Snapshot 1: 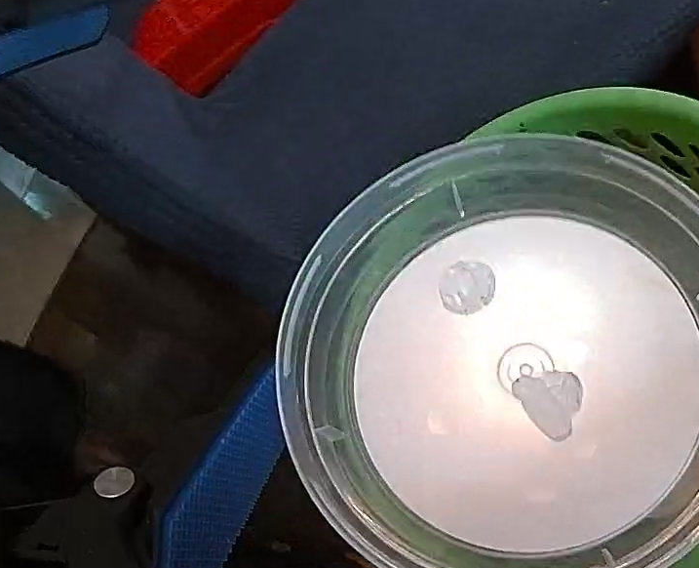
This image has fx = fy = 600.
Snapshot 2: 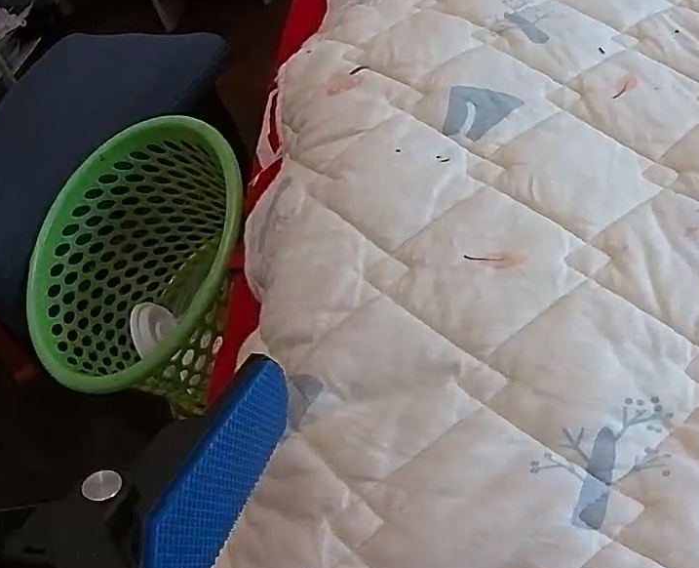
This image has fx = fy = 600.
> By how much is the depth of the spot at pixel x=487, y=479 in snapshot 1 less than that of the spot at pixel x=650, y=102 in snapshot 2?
0.204 m
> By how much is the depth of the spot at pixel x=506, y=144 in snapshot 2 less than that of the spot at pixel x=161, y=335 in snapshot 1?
0.984 m
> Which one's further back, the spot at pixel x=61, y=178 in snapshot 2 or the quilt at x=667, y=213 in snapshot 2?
the spot at pixel x=61, y=178 in snapshot 2
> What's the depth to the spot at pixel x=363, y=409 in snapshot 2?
0.256 m
